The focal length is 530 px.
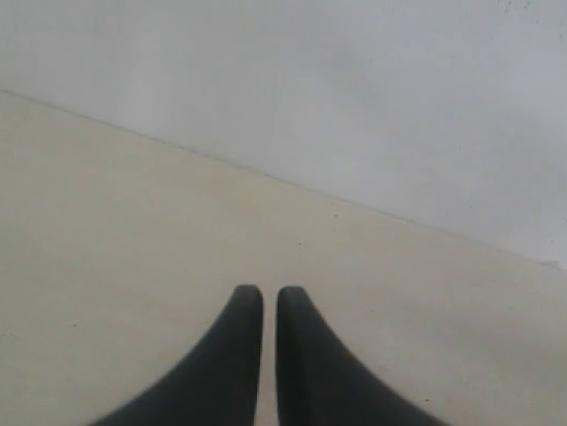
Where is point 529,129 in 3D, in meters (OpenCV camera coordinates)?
(0.284, -0.097, 0.618)

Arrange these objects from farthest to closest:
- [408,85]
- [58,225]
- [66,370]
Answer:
[408,85] → [58,225] → [66,370]

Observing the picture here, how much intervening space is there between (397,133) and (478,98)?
0.318 feet

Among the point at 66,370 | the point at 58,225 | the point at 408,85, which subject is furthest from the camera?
the point at 408,85

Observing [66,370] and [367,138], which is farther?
[367,138]

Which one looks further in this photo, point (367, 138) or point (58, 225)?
point (367, 138)

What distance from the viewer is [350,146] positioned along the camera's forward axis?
65.6cm

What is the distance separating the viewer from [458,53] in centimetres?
58.8

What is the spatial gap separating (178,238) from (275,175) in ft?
0.68

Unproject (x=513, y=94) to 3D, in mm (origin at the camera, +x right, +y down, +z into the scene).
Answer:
(259, -133, 602)

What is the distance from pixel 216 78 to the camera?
62.6 cm

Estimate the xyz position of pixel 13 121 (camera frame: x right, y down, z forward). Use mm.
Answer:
(-317, -107, 625)

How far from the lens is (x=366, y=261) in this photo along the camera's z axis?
0.57m

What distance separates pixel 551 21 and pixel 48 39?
0.56 metres

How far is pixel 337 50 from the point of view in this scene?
59.3 cm

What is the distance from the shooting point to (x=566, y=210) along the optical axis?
0.66 metres

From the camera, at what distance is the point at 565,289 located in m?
0.64

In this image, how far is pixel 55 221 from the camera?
48.3cm

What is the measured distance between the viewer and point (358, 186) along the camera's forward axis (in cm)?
67.9

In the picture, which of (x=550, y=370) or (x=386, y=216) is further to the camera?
(x=386, y=216)

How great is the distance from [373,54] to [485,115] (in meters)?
0.15

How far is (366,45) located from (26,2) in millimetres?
394

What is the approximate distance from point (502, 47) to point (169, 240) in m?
0.41
